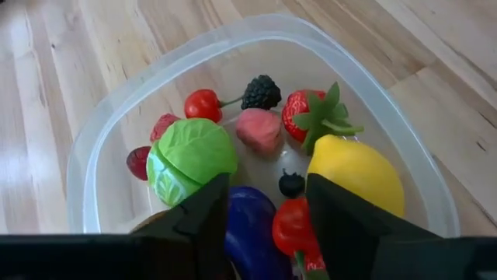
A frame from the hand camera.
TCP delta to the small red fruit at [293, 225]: Right: 0.9 cm, down: 1.7 cm, back: 0.5 cm
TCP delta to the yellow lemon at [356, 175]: Right: 3.7 cm, up: 0.4 cm, forward: 0.3 cm
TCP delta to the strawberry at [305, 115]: Right: 1.8 cm, up: 2.4 cm, forward: 3.0 cm
